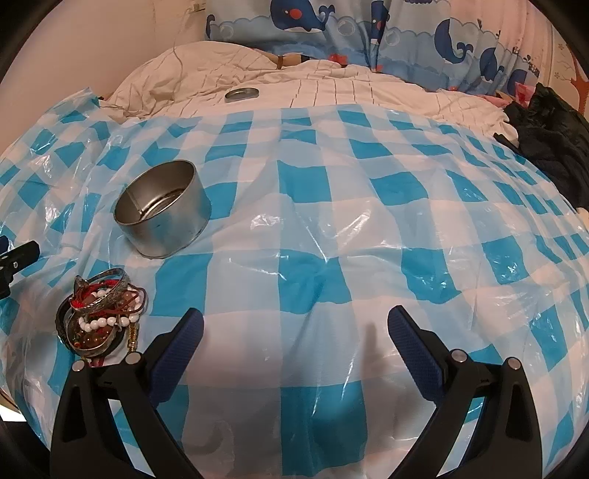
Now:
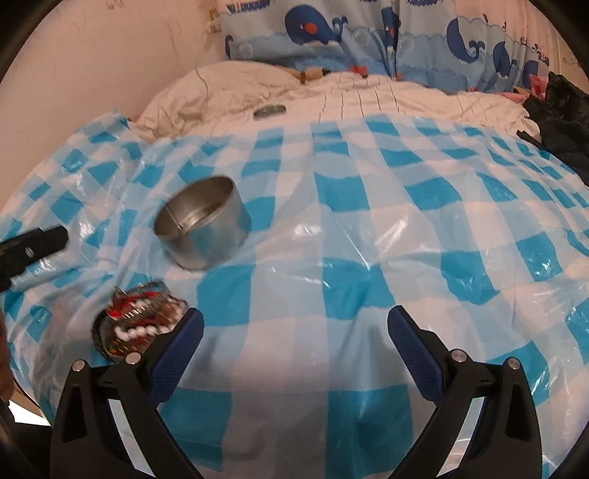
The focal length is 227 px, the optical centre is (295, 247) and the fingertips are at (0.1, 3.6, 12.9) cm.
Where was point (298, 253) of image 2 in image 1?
[255, 243]
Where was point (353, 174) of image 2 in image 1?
[318, 164]
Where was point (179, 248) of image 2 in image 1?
[137, 235]
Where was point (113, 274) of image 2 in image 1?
[76, 261]
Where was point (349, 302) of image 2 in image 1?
[305, 296]
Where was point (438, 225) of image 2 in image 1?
[401, 221]
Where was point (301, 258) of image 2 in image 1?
[258, 249]
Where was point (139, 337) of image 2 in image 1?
[100, 328]
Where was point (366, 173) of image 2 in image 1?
[331, 164]
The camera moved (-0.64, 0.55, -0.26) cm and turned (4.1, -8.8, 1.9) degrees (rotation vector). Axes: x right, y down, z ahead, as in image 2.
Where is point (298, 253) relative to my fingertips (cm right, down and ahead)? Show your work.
In image 1: (255, 243)
Lens distortion: small
Corrected for the turn = (255, 243) rotated by (-4.1, 8.8, -1.9) degrees = (290, 260)
Disparity in x = 290 − 298 = -8 px, too small to triangulate
Depth ≈ 17.4 cm
Right of the camera = (x − centre x) × depth / focal length = (298 − 295) × 17.4 / 227 = 0.2 cm
Down from the camera = (y − centre y) × depth / focal length = (253 − 247) × 17.4 / 227 = 0.5 cm
From the fingertips = (right, down, depth) − fingertips = (0.2, 0.5, 17.4) − (0.1, 3.6, 12.9) = (0.1, -3.1, 4.5) cm
Between the fingers? no
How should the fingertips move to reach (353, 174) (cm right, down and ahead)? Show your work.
In image 1: (318, 164)
Lens distortion: small
Corrected for the turn = (318, 164) rotated by (-4.1, 8.8, -1.9) degrees = (351, 179)
Disparity in y = 179 − 174 = 5 px, too small to triangulate
Depth ≈ 23.7 cm
Right of the camera ≈ 6.4 cm
Down from the camera ≈ -8.1 cm
From the fingertips = (right, down, depth) − fingertips = (6.4, -8.1, 23.7) − (0.1, 3.6, 12.9) = (6.3, -11.7, 10.8) cm
Between the fingers? no
